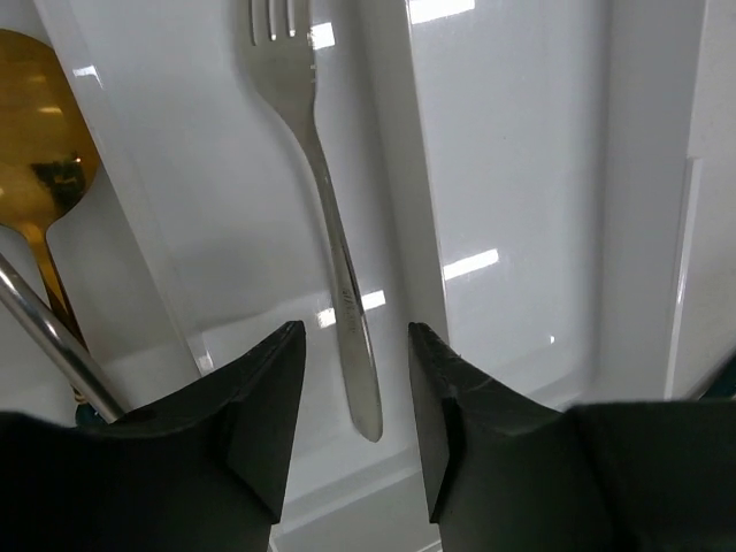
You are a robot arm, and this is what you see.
To keep the silver fork at x=280, y=52 from colliding with the gold spoon at x=50, y=160, which sideways direction in the image should it not be moved, right or left?
=> Left
Reading the camera's view from left to right, is the gripper reached before the gold spoon at x=50, y=160?
=> No
